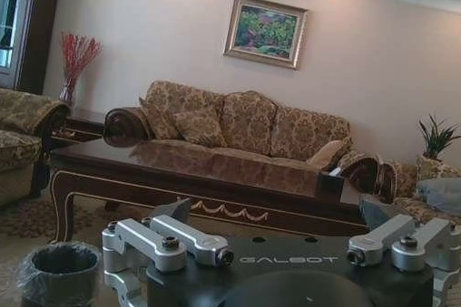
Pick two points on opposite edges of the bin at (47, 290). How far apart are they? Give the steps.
Real size ≈ 22.7 cm
Edges: (19, 287), (94, 296)
Apparent size = √((94 - 19)² + (296 - 287)²) = 76 px
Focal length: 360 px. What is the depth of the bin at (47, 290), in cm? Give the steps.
Distance = focal length × real size / apparent size = 360 × 22.7 / 76 = 107.5 cm
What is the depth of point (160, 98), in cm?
343.0
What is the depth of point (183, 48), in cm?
372.6
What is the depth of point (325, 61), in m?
3.79
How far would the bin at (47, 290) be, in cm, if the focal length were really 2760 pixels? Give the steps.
Distance = focal length × real size / apparent size = 2760 × 22.7 / 76 = 824.4 cm
